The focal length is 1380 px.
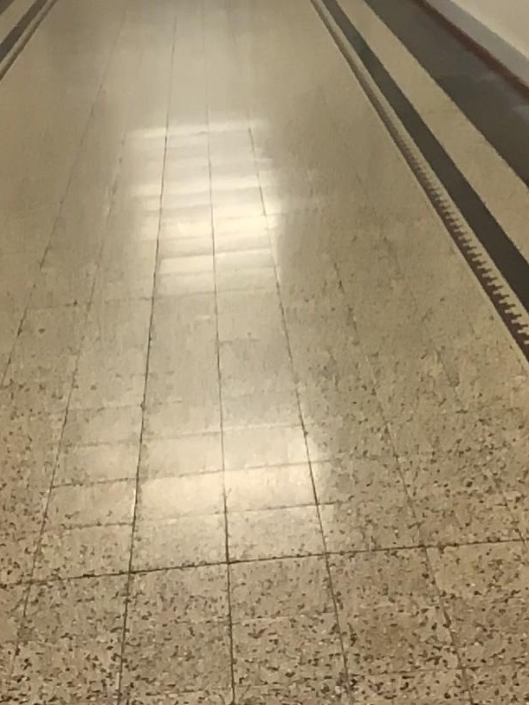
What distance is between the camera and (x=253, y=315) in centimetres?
417

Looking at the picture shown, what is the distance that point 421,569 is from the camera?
285 cm

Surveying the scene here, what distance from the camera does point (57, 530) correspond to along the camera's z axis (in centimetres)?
309

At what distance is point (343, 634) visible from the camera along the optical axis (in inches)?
105

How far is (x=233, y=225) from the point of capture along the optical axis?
4978 millimetres

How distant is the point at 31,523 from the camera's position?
3.12 meters

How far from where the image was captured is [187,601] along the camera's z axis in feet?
9.19

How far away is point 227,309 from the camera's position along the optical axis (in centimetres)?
422
